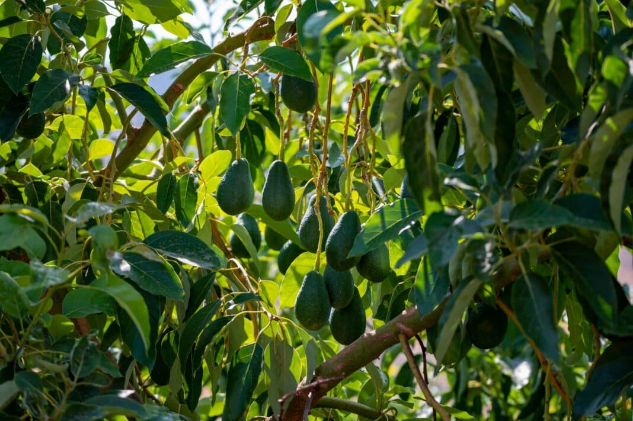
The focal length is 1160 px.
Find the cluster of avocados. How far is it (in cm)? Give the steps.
Pixel: (333, 240)
Edge pixels: (231, 164), (365, 324)
Apparent span = sqrt((365 - 231)^2 + (324 - 164)^2) = 209 px
Physical span: about 38.6 cm
Distance = focal length * physical span / apparent span = 1160 * 38.6 / 209 = 214.2 cm
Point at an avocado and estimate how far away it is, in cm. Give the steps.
Pixel: (312, 302)
Edge pixels: (311, 330), (313, 270)
Apparent span = sqrt((313 - 311)^2 + (330 - 270)^2) = 60 px
Physical span: about 10.6 cm
Distance = focal length * physical span / apparent span = 1160 * 10.6 / 60 = 204.9 cm
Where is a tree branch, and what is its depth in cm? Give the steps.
Pixel: (379, 346)
Edge pixels: (280, 418), (546, 249)
Apparent span = sqrt((546 - 280)^2 + (418 - 249)^2) = 315 px
Physical span: about 57.0 cm
Distance = focal length * physical span / apparent span = 1160 * 57.0 / 315 = 209.9 cm
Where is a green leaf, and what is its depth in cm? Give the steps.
Pixel: (422, 164)
Edge pixels: (416, 115), (430, 213)
Apparent span = sqrt((430 - 416)^2 + (213 - 115)^2) = 99 px
Physical span: about 13.5 cm
Distance = focal length * physical span / apparent span = 1160 * 13.5 / 99 = 158.2 cm
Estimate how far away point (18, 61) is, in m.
2.164
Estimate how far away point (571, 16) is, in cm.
161.4
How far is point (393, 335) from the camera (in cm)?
207.7
